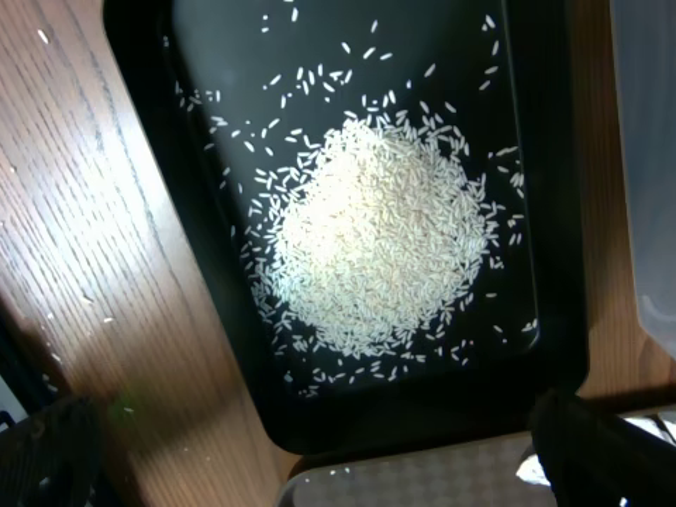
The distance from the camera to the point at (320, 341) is 29.1 cm.
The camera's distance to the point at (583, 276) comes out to 26.6 cm.
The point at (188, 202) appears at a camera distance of 24.1 cm.
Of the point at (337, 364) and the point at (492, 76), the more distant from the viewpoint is the point at (337, 364).
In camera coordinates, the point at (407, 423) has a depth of 30.4 cm.
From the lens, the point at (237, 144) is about 24.2 cm away.
